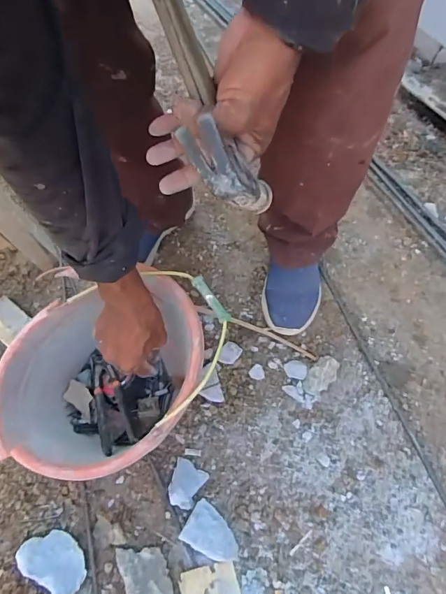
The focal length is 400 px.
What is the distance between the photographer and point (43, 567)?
0.553m

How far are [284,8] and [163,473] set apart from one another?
0.637m

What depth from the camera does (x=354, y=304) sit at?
78.6 cm

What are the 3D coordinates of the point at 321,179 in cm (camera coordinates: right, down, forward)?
(13.2, -15.7, 52.8)

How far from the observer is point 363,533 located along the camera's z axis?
1.987ft

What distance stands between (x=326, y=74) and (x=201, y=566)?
667mm

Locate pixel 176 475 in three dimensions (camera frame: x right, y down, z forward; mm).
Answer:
(-75, 288, 641)

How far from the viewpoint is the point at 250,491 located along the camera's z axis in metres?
0.640

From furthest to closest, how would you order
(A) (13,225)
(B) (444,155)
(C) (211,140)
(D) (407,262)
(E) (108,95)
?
1. (B) (444,155)
2. (D) (407,262)
3. (A) (13,225)
4. (E) (108,95)
5. (C) (211,140)

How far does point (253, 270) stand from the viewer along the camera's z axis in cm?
81.7

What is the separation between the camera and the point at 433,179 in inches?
37.06

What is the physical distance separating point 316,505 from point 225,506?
5.67 inches

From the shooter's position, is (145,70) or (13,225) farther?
(13,225)

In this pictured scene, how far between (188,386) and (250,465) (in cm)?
24.2

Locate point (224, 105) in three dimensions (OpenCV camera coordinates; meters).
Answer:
(0.001, -0.151, 0.313)

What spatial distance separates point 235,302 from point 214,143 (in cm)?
51.1

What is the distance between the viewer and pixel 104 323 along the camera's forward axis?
1.719 feet

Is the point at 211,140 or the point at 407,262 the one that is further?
the point at 407,262

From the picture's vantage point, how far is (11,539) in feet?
1.972

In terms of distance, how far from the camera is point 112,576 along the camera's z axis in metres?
0.579

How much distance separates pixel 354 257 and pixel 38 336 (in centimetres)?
62.1

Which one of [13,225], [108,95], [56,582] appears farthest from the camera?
[13,225]

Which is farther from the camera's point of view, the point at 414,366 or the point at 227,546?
the point at 414,366
